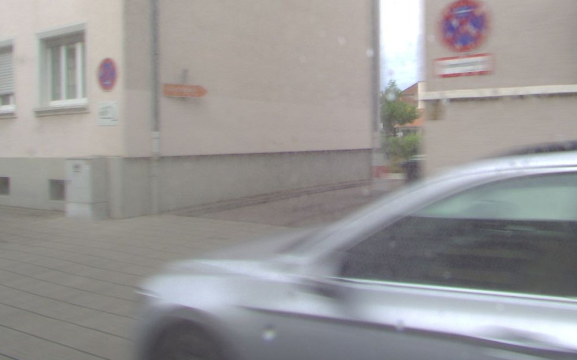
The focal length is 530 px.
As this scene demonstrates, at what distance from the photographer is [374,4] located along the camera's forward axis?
434 cm

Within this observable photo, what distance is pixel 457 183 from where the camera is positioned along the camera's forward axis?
1854 mm

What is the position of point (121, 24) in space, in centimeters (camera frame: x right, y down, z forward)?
(-295, -269, 973)

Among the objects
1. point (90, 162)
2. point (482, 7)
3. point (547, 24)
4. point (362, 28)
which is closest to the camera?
point (547, 24)

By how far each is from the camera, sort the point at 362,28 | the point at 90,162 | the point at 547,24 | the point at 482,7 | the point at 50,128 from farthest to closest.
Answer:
the point at 362,28 → the point at 50,128 → the point at 90,162 → the point at 482,7 → the point at 547,24

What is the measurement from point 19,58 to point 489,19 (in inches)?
405

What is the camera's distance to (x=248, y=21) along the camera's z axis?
39.6 ft

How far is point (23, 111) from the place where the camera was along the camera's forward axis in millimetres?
11944

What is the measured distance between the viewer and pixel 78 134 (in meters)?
10.7

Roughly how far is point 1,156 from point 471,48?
10.9 m

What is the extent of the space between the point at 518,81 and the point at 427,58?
3.43 feet

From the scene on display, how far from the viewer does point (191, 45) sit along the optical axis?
10.9 meters

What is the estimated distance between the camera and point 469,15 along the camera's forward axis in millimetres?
5469

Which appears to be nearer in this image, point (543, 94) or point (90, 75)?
point (543, 94)

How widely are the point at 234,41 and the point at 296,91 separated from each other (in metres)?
2.40

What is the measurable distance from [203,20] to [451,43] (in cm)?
672

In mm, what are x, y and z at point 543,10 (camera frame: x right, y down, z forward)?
(2577, -1645, 5031)

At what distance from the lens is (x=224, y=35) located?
11.5m

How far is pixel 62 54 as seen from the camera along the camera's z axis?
38.6 feet

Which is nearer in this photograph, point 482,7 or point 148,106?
point 482,7

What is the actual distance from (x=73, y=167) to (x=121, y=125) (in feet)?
3.94

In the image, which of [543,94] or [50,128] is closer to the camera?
[543,94]

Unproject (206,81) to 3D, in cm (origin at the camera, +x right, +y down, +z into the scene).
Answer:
(-167, -197, 1116)
